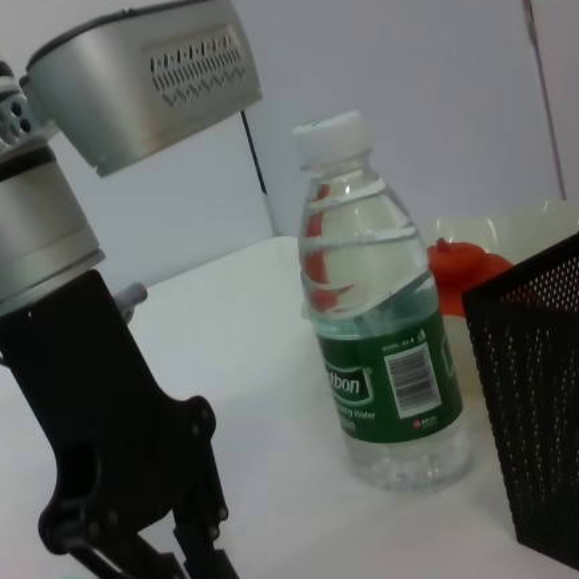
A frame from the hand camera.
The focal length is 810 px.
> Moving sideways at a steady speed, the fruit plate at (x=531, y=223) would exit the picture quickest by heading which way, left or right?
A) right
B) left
A)
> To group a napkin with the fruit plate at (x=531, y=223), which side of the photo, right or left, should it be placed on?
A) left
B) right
B)
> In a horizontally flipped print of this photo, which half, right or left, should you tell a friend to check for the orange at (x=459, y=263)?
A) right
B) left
B)
